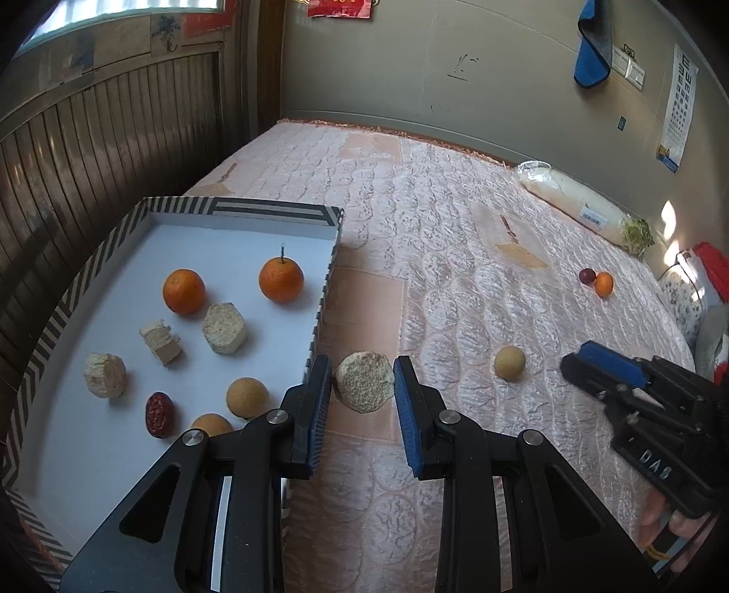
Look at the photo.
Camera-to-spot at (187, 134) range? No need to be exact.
about 15 inches
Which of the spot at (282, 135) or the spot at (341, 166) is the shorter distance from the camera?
the spot at (341, 166)
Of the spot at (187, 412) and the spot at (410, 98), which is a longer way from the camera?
the spot at (410, 98)
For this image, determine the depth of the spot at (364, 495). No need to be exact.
about 5 inches
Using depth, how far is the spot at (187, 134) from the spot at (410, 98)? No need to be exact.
about 22 inches
